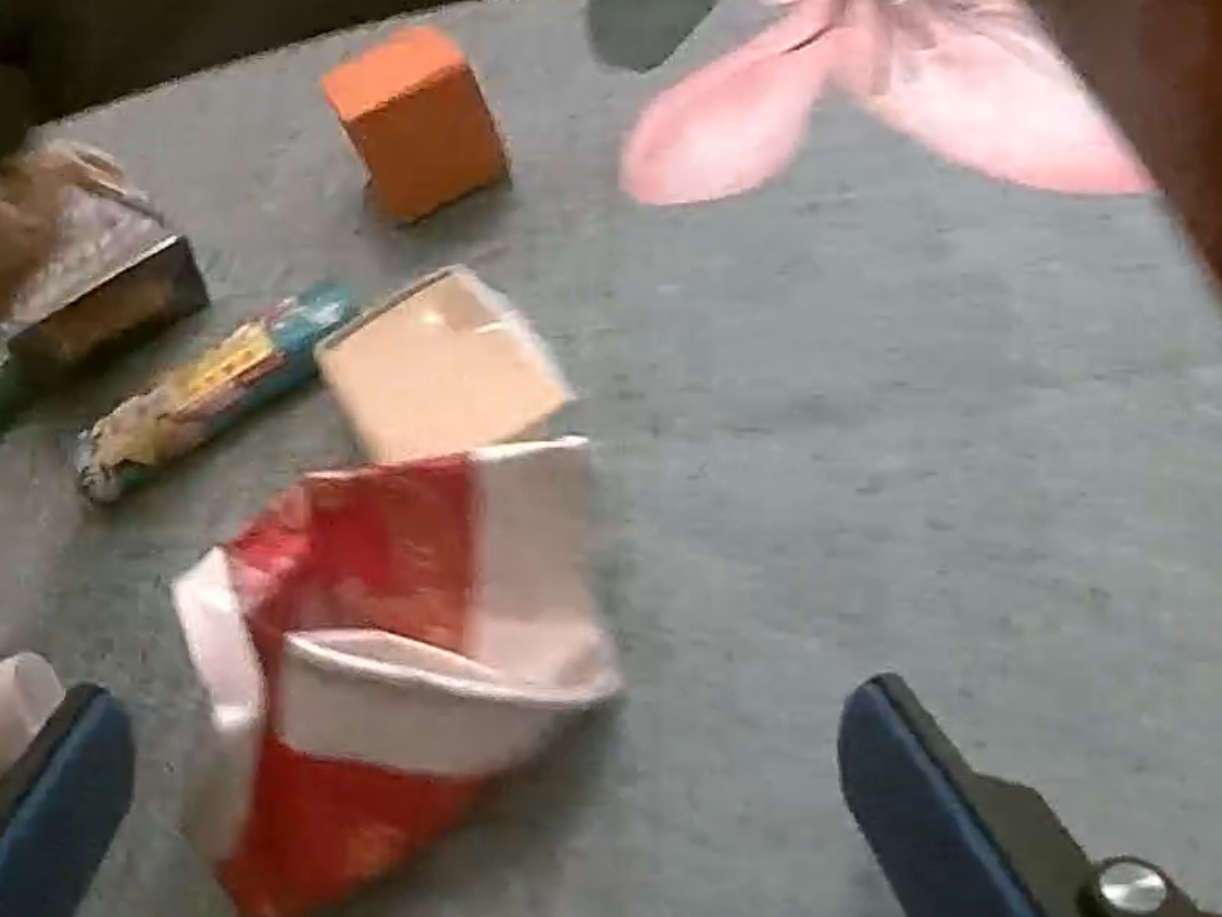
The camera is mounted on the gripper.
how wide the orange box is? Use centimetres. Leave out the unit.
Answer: 3.4
